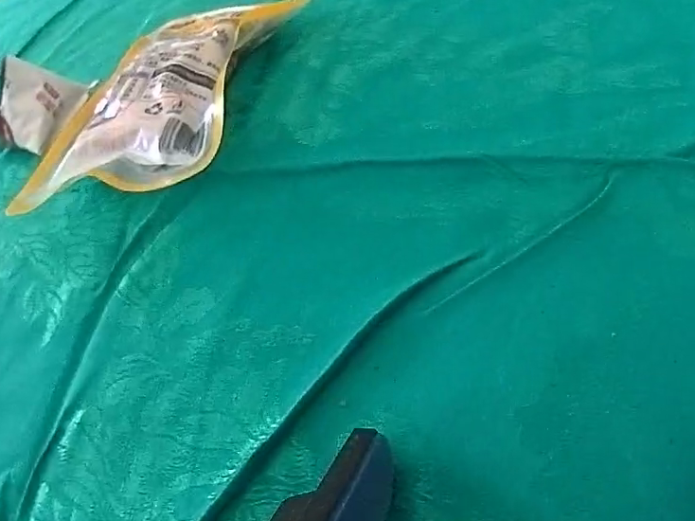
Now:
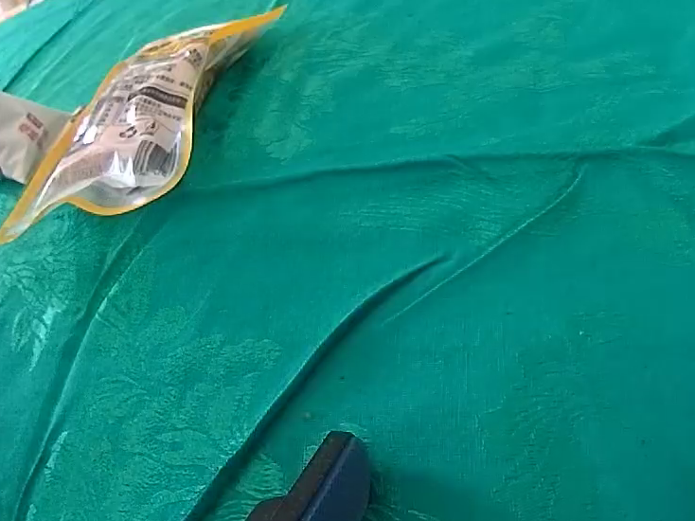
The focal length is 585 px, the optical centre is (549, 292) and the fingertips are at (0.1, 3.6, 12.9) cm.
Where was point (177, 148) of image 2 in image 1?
[205, 129]
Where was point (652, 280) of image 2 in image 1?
[680, 287]
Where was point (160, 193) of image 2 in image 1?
[189, 173]
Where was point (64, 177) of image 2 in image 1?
[86, 150]
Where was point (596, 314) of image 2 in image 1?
[626, 316]
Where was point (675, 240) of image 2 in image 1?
out of view
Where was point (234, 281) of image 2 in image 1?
[263, 266]
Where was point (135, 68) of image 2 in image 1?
[160, 45]
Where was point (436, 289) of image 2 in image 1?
[472, 284]
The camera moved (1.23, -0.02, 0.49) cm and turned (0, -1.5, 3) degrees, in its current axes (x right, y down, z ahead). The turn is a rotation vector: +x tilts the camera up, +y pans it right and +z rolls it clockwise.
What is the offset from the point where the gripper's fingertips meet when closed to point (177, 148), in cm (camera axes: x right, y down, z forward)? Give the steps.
In image 1: (205, 129)
Lens distortion: too large to triangulate
Estimated depth ≈ 16.8 cm
Right of the camera ≈ -12.9 cm
Down from the camera ≈ -5.0 cm
From the fingertips = (right, down, depth) - fingertips = (-12.9, -5.0, 16.8) - (0.1, 3.6, 12.9) = (-13.0, -8.6, 3.9) cm
Between the fingers? no
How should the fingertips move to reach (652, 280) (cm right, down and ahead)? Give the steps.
In image 1: (680, 287)
Lens distortion: small
Corrected for the turn = (680, 287) rotated by (0, 1.5, -3) degrees = (696, 280)
Shift in x = 696 - 652 = 44 px
Pixels from centre = 696 - 549 = 147 px
Depth = (focal length × move right - pixels from centre × move ahead) / shift = (585 × 1.23 - 147 × 0.49) / 44 = (719.55 - 72.03) / 44 = 647.52 / 44 = 14.7 cm
Right of the camera = (x - centre x) × depth / focal length = (652 - 549) × 14.7 / 585 = 2.6 cm
Down from the camera = (y - centre y) × depth / focal length = (280 - 292) × 14.7 / 585 = -0.3 cm
From the fingertips = (right, down, depth) - fingertips = (2.6, -0.3, 14.7) - (0.1, 3.6, 12.9) = (2.5, -3.9, 1.8) cm
Between the fingers? no
